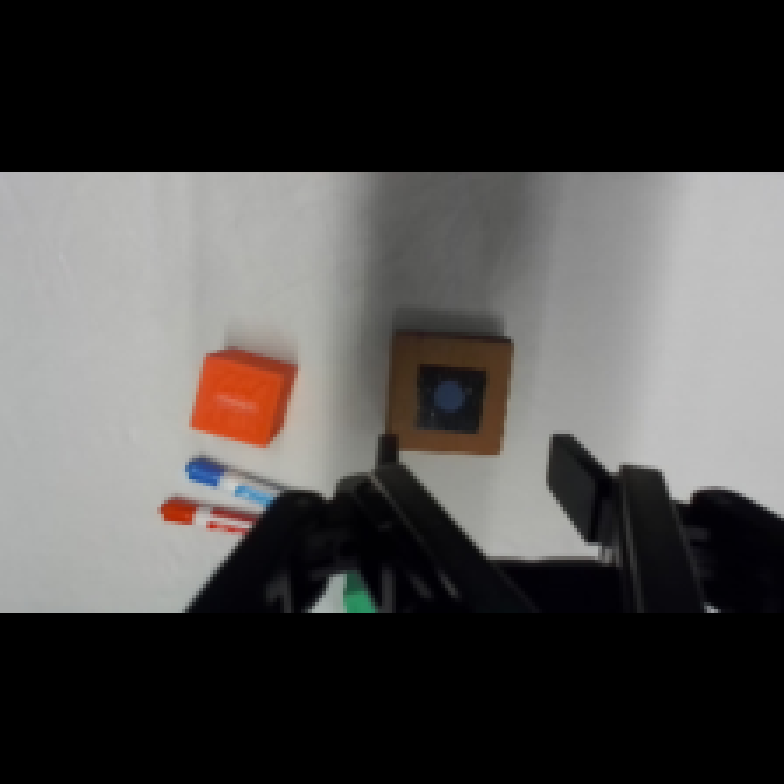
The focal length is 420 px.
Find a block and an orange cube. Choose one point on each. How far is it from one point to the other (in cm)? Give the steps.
Block: pixel (446, 393), depth ≈ 31.6 cm
Orange cube: pixel (243, 397), depth ≈ 30.1 cm
Difference in the image plane ≈ 14.6 cm
Depth difference = 31.6 - 30.1 = 1.5 cm
Distance = √(difference in the image plane² + depth difference²) = √(14.6² + 1.5²) = 14.7 cm
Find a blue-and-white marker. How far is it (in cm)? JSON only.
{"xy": [201, 470], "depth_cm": 34.8}
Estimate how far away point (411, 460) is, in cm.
36.3
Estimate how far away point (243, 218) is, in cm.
32.6
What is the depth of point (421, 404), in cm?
31.7
